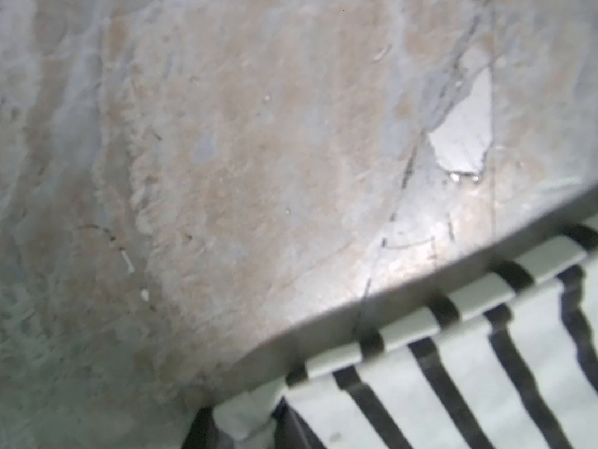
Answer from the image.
Give the depth of the spot at (x=479, y=38) relative to the camera. Reply in plain English.
In camera coordinates, the spot at (x=479, y=38) has a depth of 87 millimeters.
Check whether the distance from the camera to the spot at (x=396, y=392) exceeds 170 millimeters. Yes or no?
No.
Depth-wise, which is further back, the spot at (x=202, y=435) or the spot at (x=555, y=244)? Reply in plain English.
Between the spot at (x=202, y=435) and the spot at (x=555, y=244), the greater distance from the camera belongs to the spot at (x=555, y=244).
For the spot at (x=296, y=438) and the spot at (x=499, y=250), which is farther from the camera? Reply in plain English.
Of the spot at (x=296, y=438) and the spot at (x=499, y=250), the more distant from the viewpoint is the spot at (x=499, y=250).
